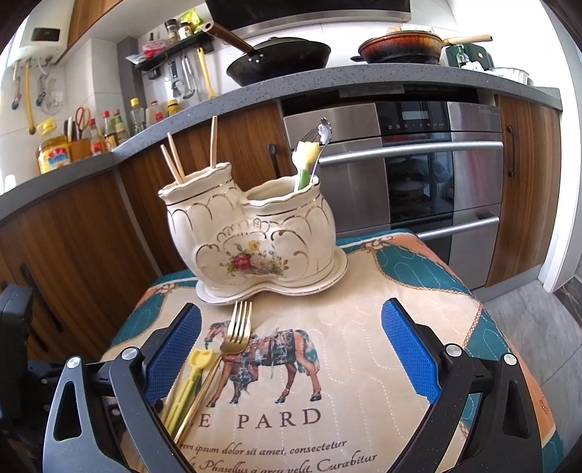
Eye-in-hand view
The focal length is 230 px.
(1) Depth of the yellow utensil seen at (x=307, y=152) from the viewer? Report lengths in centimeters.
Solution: about 23.0 cm
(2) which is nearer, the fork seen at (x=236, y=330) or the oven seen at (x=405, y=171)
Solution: the fork
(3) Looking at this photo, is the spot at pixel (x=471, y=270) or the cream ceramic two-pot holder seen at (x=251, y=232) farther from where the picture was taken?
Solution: the spot at pixel (x=471, y=270)
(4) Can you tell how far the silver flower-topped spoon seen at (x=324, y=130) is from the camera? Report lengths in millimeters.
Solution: about 218 mm
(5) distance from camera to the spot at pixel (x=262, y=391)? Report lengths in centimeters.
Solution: about 15.3 cm
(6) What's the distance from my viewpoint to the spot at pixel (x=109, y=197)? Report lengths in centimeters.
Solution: about 47.0 cm
